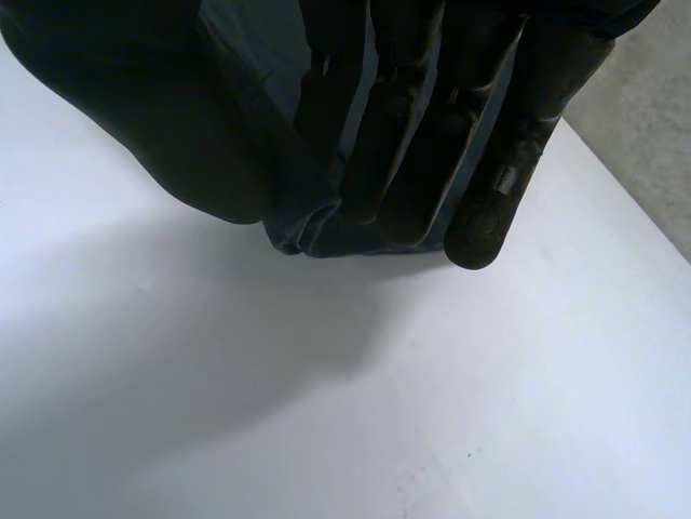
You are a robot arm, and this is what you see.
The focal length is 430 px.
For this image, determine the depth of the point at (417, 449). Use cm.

Somewhere near 16.2 cm.

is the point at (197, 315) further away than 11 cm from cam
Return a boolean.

true

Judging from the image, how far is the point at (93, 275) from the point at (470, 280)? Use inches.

Roughly 7.4 in in a straight line.

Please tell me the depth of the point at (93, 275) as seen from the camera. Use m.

Estimated at 0.137 m.

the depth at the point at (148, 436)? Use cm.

Roughly 11.9 cm from the viewpoint.

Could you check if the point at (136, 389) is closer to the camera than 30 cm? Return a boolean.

true

